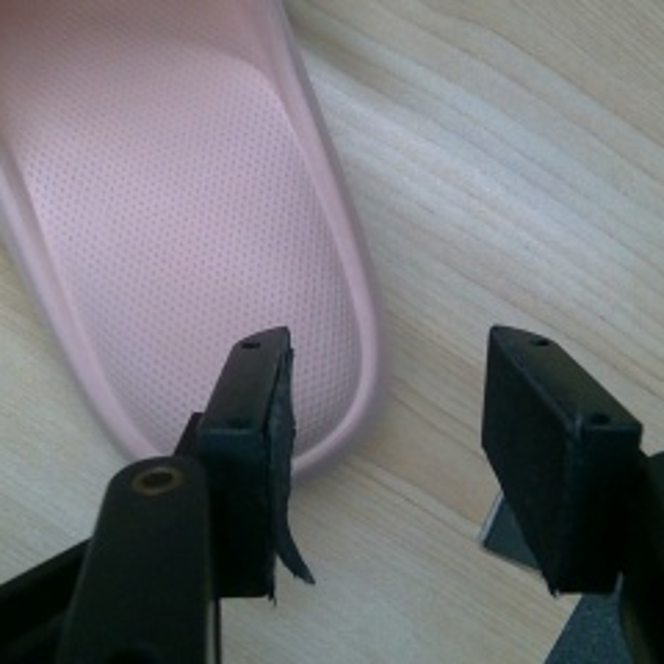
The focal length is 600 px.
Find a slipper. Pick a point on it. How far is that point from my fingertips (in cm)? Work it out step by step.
Where the fingertips would meet: at (386, 366), depth ≈ 11.2 cm
Slipper: at (131, 112), depth ≈ 15.6 cm
Ahead = object depth − fingertip depth = 15.6 − 11.2 = 4.4 cm
Right of the fingertips ≈ -6.3 cm
Down from the fingertips ≈ -6.4 cm
Distance = √(ahead² + right² + down²) = √(4.4² + (-6.3)² + (-6.4)²) = 10.0 cm
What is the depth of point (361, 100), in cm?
19.2
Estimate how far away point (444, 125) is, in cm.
19.5
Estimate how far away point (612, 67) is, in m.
0.20
